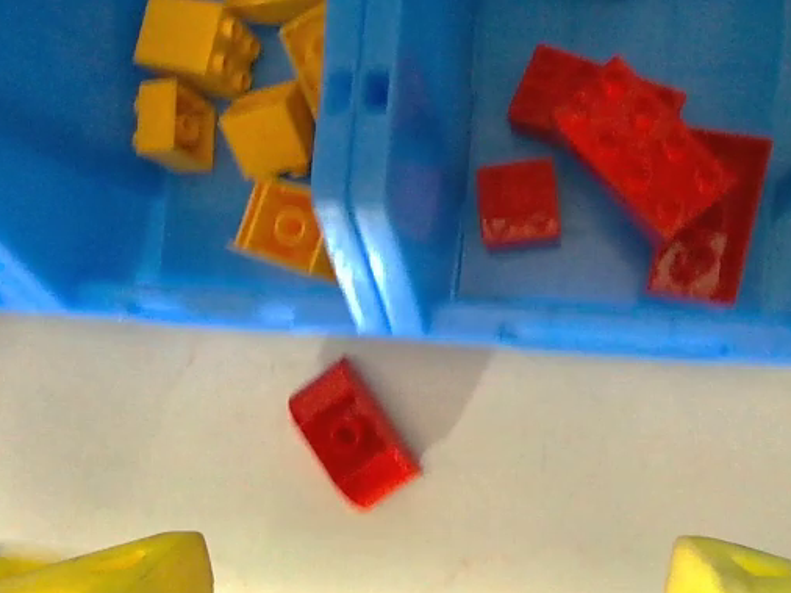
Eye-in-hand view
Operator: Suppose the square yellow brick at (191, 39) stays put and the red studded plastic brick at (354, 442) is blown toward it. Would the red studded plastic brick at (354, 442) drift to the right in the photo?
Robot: No
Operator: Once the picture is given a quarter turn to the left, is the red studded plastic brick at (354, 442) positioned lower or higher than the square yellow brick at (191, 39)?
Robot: Higher
